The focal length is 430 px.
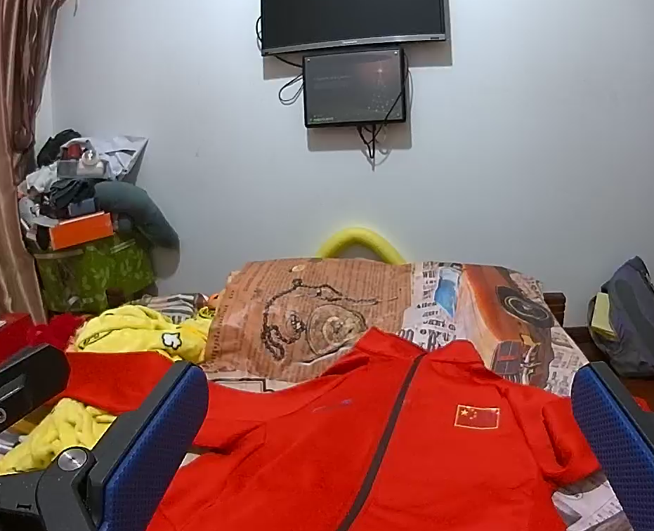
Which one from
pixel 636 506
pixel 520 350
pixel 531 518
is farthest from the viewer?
pixel 520 350

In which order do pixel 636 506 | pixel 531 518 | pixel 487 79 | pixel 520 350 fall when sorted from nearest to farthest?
pixel 636 506, pixel 531 518, pixel 520 350, pixel 487 79

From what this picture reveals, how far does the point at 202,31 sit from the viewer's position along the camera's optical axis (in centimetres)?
163.5

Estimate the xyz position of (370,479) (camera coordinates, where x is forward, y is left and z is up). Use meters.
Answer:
(0.446, -0.043, -0.243)

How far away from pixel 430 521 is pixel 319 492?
0.424ft

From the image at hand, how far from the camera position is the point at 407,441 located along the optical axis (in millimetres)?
501

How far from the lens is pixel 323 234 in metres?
1.803

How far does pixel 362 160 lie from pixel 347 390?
1.195 meters

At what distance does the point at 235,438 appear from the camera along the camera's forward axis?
23.87 inches

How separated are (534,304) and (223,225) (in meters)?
1.374

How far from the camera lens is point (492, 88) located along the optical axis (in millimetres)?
1482

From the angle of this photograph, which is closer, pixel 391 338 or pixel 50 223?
pixel 391 338

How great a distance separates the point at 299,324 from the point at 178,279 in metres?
1.303

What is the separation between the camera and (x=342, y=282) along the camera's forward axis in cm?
101.9

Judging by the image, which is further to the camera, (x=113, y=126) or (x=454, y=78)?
(x=113, y=126)

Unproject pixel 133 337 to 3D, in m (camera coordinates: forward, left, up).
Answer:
(0.772, 0.379, -0.140)

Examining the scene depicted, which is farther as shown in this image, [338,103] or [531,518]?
[338,103]

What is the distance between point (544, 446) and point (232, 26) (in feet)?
5.984

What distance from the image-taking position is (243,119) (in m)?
1.719

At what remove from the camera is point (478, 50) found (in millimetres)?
1447

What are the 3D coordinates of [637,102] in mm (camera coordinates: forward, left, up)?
(1352, -1267, 676)

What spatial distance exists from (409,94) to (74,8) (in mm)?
1843

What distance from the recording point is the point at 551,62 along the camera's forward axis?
4.576 feet
